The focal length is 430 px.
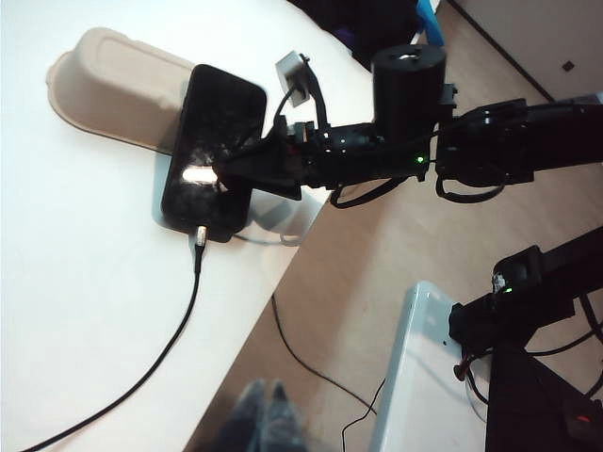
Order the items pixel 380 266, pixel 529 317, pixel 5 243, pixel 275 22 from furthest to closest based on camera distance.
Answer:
pixel 380 266, pixel 275 22, pixel 529 317, pixel 5 243

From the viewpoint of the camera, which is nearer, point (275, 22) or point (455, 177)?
point (455, 177)

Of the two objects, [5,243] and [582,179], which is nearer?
[5,243]

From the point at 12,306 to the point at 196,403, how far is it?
150mm

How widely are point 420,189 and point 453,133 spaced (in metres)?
1.97

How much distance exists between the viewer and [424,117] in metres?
0.34

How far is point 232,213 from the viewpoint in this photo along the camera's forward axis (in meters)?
0.42

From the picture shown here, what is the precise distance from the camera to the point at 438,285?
190.2 cm

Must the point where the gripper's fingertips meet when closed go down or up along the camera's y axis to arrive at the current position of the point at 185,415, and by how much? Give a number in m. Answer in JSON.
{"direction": "down", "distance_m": 0.106}

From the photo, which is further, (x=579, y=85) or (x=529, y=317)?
(x=579, y=85)

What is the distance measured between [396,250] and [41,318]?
1.65 metres

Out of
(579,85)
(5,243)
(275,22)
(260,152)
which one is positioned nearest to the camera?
(5,243)

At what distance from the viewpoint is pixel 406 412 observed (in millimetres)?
449

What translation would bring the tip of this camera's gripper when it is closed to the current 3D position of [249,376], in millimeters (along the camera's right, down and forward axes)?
(-158, 375, 1092)

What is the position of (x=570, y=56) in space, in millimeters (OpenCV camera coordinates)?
(1972, -1295, 3243)

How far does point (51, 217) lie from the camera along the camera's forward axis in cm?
34.8

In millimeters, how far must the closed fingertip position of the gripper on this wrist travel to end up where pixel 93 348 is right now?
272

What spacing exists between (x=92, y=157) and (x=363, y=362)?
4.017ft

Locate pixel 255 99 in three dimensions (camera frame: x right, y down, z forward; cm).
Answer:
(-5.8, -13.8, 46.3)

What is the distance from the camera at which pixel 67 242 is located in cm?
34.5

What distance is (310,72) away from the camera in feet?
1.38

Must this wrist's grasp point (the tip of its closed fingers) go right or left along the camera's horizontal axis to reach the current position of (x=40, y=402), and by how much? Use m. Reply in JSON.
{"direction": "left", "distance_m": 0.167}

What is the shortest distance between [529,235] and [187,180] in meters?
2.74

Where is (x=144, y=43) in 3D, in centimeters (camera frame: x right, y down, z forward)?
(-17.0, -18.9, 44.2)

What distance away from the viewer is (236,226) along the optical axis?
16.56 inches

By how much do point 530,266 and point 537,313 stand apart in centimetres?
5.0

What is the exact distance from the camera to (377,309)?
1608 mm
